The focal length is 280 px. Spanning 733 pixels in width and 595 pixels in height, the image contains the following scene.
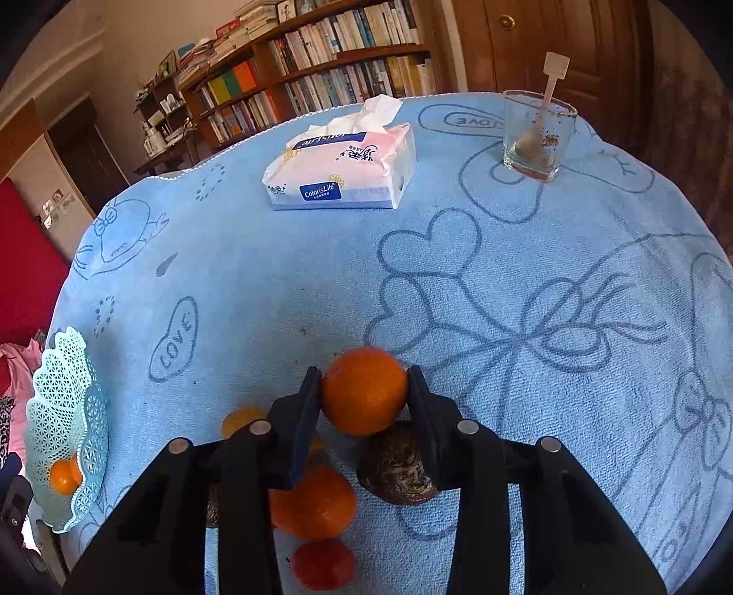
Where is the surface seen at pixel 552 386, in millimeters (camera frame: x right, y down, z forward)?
(98, 44, 118)

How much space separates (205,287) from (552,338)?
268 mm

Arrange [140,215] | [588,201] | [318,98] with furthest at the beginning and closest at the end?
1. [318,98]
2. [140,215]
3. [588,201]

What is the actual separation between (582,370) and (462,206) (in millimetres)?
148

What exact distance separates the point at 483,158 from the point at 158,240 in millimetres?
428

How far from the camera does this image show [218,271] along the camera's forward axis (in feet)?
0.765

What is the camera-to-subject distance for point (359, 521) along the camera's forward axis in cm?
10.4

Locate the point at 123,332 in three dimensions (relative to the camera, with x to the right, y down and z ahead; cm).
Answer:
(-26.7, 3.5, 22.6)

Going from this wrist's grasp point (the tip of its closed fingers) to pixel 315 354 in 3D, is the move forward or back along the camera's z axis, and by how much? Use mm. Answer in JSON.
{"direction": "forward", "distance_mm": 35}

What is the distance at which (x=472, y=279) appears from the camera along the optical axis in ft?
0.544

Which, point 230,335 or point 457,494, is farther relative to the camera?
point 230,335

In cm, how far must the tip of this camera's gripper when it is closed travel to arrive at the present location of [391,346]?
3.2

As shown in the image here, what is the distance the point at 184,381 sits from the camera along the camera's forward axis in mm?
174

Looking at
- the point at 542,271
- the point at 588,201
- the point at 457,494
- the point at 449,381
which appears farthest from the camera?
the point at 588,201

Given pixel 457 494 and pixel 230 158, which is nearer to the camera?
pixel 457 494

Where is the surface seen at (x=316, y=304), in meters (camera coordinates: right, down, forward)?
(-0.032, 0.002, 0.185)

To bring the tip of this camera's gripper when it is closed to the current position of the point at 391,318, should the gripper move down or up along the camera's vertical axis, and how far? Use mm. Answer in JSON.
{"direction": "up", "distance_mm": 26}

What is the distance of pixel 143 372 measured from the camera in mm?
189

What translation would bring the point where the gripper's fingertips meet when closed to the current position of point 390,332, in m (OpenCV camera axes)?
(0.014, -0.019, 0.032)

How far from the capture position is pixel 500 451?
62 mm

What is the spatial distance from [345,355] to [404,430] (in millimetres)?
40

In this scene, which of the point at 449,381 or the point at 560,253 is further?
the point at 560,253

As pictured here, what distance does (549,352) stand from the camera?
0.422ft

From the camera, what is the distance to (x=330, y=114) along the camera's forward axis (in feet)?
1.154

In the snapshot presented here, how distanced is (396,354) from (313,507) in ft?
0.300

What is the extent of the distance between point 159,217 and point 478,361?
493 mm

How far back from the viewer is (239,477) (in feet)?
0.176
